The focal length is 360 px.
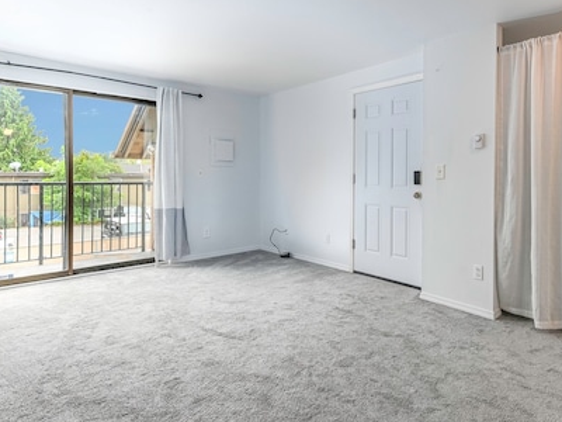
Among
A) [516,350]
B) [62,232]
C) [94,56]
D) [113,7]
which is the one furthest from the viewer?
[62,232]

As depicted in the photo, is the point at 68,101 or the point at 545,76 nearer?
the point at 545,76

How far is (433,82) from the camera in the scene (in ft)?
9.57

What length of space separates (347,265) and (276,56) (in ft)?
8.14

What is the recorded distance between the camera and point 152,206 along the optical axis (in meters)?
5.06

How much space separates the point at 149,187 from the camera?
5284mm

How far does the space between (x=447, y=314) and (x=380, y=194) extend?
4.85 ft

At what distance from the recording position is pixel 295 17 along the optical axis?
2565 mm

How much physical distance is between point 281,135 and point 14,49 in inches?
116

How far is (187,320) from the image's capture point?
3036 millimetres

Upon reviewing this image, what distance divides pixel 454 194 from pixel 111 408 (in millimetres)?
2696

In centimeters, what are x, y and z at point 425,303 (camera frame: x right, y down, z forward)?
(130, 81, 308)

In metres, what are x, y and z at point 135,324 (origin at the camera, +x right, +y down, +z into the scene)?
(-1.07, 0.85, 3.01)

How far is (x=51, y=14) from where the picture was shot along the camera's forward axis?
2.81 metres

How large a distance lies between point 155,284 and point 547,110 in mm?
3953

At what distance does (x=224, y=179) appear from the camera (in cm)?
529

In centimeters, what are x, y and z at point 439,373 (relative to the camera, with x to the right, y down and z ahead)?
(92, 93, 201)

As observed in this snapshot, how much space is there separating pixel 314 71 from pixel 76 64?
2.59m

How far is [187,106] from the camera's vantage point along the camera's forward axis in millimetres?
4879

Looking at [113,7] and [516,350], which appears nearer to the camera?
[516,350]

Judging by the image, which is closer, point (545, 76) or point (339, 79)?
point (545, 76)

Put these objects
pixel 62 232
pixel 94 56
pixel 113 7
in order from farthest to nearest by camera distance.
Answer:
1. pixel 62 232
2. pixel 94 56
3. pixel 113 7

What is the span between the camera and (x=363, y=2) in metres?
2.25
